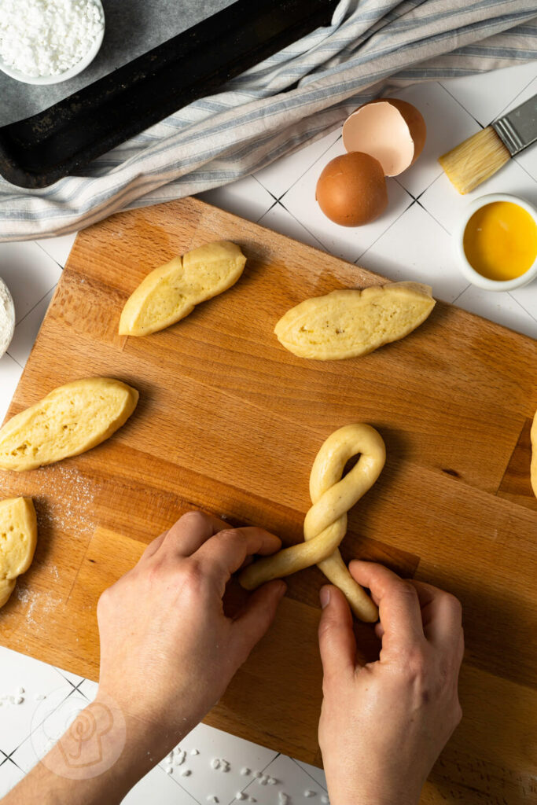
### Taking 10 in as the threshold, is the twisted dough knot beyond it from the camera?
Yes

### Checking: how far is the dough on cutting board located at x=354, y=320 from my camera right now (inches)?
21.1

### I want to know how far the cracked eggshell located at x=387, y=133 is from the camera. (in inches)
21.1

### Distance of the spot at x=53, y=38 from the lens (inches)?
20.2

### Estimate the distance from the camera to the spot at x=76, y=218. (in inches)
20.7

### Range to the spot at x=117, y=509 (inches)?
21.7

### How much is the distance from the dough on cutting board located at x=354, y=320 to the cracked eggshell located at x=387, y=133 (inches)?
4.4

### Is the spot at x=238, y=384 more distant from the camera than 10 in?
Yes

